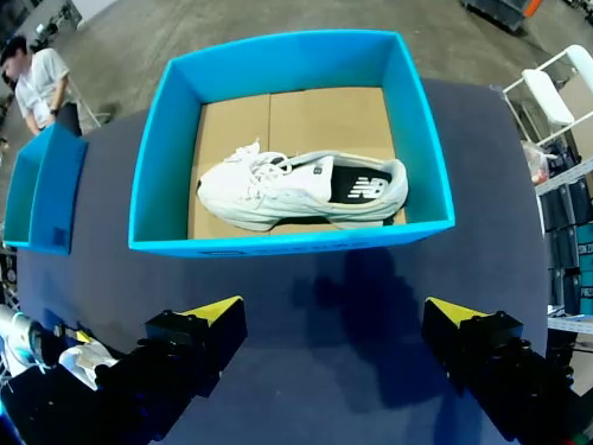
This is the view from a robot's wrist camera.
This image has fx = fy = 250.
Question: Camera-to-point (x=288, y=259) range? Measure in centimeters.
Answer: 37.1 centimetres

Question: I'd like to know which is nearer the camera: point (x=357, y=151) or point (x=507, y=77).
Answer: Point (x=357, y=151)

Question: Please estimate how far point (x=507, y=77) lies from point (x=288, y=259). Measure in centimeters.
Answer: 224.2 centimetres

